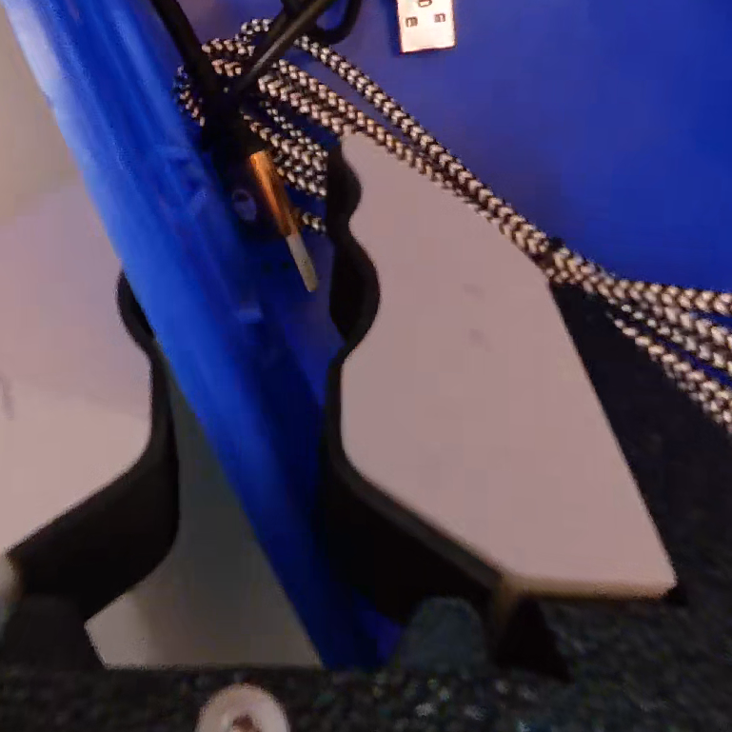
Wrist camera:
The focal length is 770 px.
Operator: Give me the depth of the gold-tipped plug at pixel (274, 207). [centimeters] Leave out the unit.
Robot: 14.0
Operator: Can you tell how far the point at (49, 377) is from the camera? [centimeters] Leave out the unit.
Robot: 7.7
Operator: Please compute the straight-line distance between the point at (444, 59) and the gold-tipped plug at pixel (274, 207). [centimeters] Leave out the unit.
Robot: 5.8
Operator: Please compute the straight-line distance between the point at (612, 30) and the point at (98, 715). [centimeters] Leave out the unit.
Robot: 17.1
